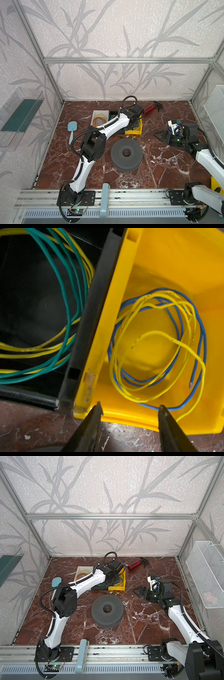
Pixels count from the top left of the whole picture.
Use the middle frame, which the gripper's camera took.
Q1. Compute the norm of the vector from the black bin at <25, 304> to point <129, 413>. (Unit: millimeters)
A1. around 152 millimeters

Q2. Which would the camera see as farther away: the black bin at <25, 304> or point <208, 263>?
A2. the black bin at <25, 304>

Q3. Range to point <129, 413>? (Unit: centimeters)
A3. around 12.7 centimeters

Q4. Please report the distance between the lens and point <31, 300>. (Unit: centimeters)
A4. around 15.2 centimeters

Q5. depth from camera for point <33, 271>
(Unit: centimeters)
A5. around 15.0 centimeters

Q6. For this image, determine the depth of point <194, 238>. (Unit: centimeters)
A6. around 9.1 centimeters

